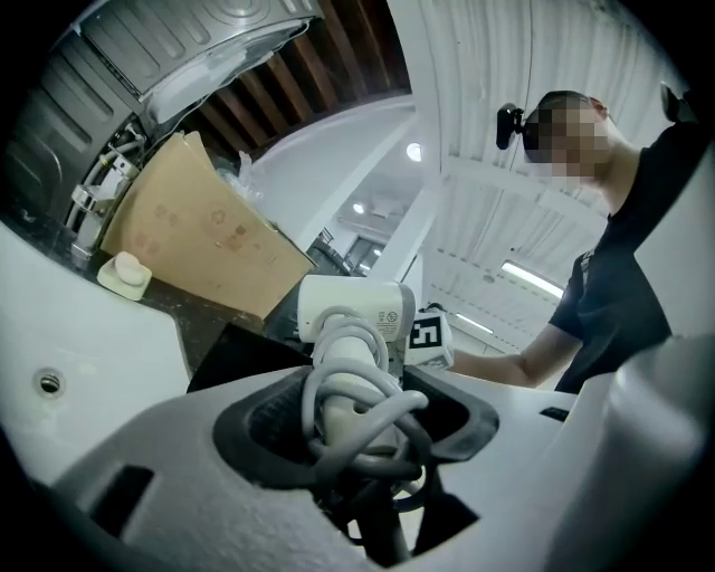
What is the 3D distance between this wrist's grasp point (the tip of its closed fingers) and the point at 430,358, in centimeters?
14.9

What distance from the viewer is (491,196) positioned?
4.951ft

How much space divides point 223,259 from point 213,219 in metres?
0.10

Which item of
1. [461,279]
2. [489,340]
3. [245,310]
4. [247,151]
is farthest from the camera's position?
[489,340]

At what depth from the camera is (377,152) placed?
910 millimetres

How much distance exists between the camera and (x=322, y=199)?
81.8 cm

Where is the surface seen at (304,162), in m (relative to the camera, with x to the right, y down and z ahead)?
(-0.410, -0.954, 1.119)

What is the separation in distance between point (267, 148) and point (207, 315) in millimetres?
2066

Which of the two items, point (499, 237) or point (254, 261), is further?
point (499, 237)

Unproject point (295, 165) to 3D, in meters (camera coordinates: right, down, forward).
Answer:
(-0.495, -0.956, 1.151)

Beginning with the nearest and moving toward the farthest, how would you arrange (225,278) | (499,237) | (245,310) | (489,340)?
(225,278), (245,310), (499,237), (489,340)

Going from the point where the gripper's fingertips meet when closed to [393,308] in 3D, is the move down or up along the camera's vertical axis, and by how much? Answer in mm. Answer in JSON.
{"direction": "up", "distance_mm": 30}

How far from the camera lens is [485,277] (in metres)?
2.29

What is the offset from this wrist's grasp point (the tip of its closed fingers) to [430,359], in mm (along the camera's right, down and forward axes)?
(95, 52, 104)

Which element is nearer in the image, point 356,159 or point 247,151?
point 356,159

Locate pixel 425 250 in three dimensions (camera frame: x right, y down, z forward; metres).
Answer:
(1.383, -0.676, 3.243)

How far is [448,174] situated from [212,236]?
2.16m

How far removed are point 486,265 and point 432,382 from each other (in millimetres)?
3327

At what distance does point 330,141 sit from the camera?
3.790 feet

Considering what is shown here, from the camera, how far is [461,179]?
1.58 m

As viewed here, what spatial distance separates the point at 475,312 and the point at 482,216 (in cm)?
315.7

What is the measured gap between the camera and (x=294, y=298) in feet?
3.44

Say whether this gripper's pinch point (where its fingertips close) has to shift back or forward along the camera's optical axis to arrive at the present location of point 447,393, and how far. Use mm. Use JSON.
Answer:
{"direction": "back", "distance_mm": 44}

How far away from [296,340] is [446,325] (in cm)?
114.6

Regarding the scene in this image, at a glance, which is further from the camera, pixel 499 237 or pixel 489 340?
pixel 489 340

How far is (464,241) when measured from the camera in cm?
245.1

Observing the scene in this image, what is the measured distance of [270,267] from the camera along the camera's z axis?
0.47 meters
